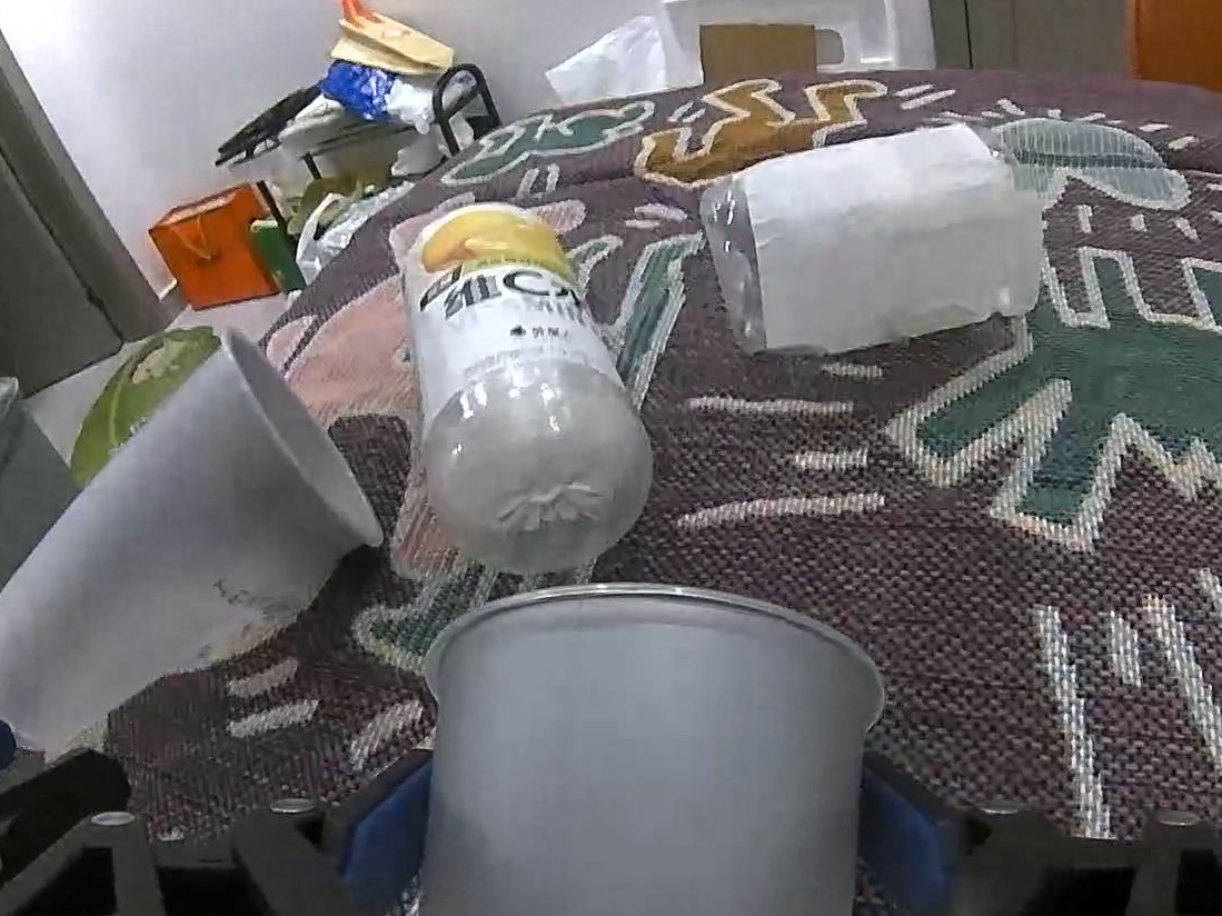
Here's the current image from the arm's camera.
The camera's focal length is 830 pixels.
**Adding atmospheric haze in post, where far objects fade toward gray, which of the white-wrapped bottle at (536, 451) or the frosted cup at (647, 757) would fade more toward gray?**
the white-wrapped bottle

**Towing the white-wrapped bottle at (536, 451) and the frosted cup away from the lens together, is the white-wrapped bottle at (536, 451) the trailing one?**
no

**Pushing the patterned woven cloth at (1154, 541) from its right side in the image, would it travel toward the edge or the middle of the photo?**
the middle

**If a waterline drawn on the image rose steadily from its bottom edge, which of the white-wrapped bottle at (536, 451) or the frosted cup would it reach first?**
the frosted cup

